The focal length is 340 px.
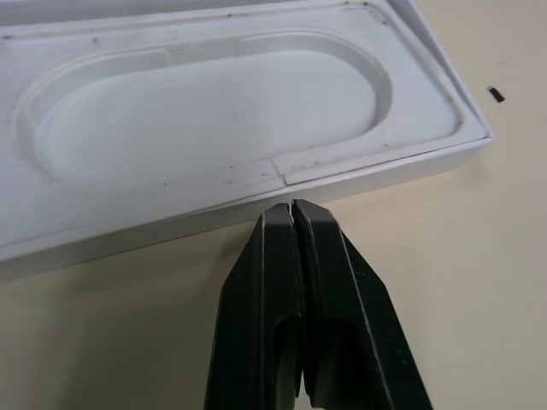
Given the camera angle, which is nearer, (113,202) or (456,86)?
(113,202)

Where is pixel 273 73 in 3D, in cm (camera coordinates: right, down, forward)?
(0.2, -5.6, 14.4)

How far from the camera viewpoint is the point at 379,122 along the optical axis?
13.0 cm

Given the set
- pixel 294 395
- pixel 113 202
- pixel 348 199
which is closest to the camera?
pixel 294 395

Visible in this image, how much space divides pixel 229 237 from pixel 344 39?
4.10 inches

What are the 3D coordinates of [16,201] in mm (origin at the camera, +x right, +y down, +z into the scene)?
(-71, -1, 94)

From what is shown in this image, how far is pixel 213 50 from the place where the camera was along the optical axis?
0.14 metres

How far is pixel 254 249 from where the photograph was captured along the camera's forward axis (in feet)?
0.23

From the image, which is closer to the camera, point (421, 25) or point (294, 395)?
point (294, 395)

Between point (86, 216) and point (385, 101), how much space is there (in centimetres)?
11.8

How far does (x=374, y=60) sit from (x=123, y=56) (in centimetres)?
10.4

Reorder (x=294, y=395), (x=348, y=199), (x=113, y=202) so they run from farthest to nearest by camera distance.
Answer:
(x=348, y=199), (x=113, y=202), (x=294, y=395)

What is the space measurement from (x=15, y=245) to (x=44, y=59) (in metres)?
0.07

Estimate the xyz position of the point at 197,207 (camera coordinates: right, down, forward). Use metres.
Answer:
(-0.020, 0.001, 0.096)

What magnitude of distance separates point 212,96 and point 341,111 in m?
0.05

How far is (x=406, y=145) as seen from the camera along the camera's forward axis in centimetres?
12.5

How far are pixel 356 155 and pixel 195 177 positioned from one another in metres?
0.06

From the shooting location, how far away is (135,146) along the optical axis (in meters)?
0.12

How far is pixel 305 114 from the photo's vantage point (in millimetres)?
135

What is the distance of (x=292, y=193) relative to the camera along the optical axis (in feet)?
0.35

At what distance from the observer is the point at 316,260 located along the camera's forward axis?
0.07 meters

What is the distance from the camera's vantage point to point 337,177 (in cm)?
11.3
